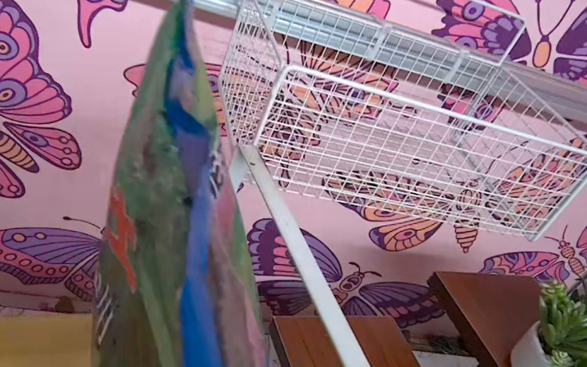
So how much further back is the spot at (x=340, y=276) than the spot at (x=438, y=13), then?
(A) 19.2 centimeters
(B) 34.8 centimeters
=> (A) 19.2 centimeters
So how much further back is the spot at (x=511, y=95) than the spot at (x=29, y=348), then?
(A) 157.1 centimeters
(B) 41.8 centimeters
(C) 21.6 centimeters
(D) 81.0 centimeters
=> (C) 21.6 centimeters
So how much further back is the spot at (x=385, y=339) than the spot at (x=38, y=33), then?
(A) 10.4 centimeters
(B) 6.4 centimeters
=> (A) 10.4 centimeters
what's the real distance the spot at (x=38, y=33) to the spot at (x=511, y=95)
(A) 91.9 centimeters
(B) 44.6 centimeters
(C) 189.5 centimeters
=> (B) 44.6 centimeters
Find the real distance, not the image one, between the spot at (x=340, y=276) and the spot at (x=385, y=339).
(A) 62.1 centimeters
(B) 18.7 centimeters
(C) 113.3 centimeters
(D) 34.0 centimeters
=> (B) 18.7 centimeters
How far into the scene is the spot at (x=357, y=285), counting from the camera?
(A) 69.7 centimeters
(B) 106.5 centimeters
(C) 45.5 centimeters
=> (A) 69.7 centimeters
